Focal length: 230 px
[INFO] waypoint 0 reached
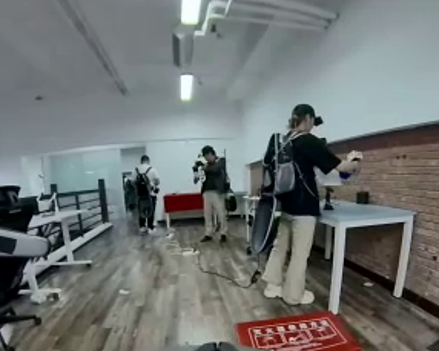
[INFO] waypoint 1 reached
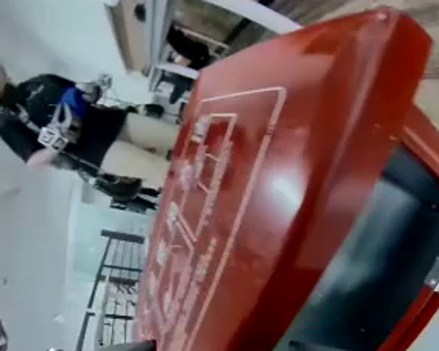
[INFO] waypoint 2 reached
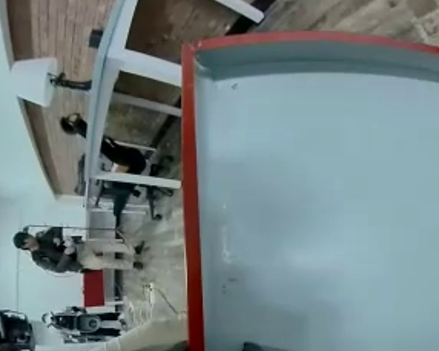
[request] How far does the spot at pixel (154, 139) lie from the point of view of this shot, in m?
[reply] In camera coordinates, the spot at pixel (154, 139) has a depth of 2.63 m.
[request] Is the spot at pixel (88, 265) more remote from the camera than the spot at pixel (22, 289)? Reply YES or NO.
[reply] NO
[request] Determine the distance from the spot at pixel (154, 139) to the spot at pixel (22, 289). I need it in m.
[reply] The actual distance between the spot at pixel (154, 139) and the spot at pixel (22, 289) is close to 3.93 m.
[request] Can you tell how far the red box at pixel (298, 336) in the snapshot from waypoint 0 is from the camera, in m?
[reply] The red box at pixel (298, 336) in the snapshot from waypoint 0 has a depth from the camera of 0.57 m.
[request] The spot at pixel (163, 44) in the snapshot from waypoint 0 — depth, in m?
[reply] The estimated depth of the spot at pixel (163, 44) in the snapshot from waypoint 0 from the camera is 3.81 m.
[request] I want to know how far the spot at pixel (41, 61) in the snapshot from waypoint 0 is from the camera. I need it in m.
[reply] The distance from the camera to the spot at pixel (41, 61) in the snapshot from waypoint 0 is 3.69 m.
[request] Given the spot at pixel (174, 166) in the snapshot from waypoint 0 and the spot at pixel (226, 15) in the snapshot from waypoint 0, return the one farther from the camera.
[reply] From the camera's viewpoint, the farther of the spot at pixel (174, 166) in the snapshot from waypoint 0 and the spot at pixel (226, 15) in the snapshot from waypoint 0 is the spot at pixel (174, 166) in the snapshot from waypoint 0.
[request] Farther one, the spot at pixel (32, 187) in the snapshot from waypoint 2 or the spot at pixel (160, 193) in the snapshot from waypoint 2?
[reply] Ranking the spot at pixel (32, 187) in the snapshot from waypoint 2 and the spot at pixel (160, 193) in the snapshot from waypoint 2 by depth, the farther comes out as the spot at pixel (32, 187) in the snapshot from waypoint 2.
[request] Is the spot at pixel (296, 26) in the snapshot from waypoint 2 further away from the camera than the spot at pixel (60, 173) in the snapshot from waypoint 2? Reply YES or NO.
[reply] NO
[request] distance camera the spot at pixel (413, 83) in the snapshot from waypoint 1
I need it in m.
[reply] The camera sees the spot at pixel (413, 83) in the snapshot from waypoint 1 at a depth of 0.08 m.
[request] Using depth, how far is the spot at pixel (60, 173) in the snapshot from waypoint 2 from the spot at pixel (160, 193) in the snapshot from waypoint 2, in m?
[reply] The spot at pixel (60, 173) in the snapshot from waypoint 2 and the spot at pixel (160, 193) in the snapshot from waypoint 2 are 2.15 m apart.
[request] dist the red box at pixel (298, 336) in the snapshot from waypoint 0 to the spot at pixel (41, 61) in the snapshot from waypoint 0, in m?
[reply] The distance from the red box at pixel (298, 336) in the snapshot from waypoint 0 to the spot at pixel (41, 61) in the snapshot from waypoint 0 is 5.43 m.
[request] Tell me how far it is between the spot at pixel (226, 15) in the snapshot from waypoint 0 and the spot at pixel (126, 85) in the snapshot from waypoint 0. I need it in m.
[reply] Between the spot at pixel (226, 15) in the snapshot from waypoint 0 and the spot at pixel (126, 85) in the snapshot from waypoint 0, the distance is 3.62 m.
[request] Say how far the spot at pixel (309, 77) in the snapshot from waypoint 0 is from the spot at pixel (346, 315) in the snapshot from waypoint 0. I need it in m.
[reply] Going straight from the spot at pixel (309, 77) in the snapshot from waypoint 0 to the spot at pixel (346, 315) in the snapshot from waypoint 0 covers 2.80 m.
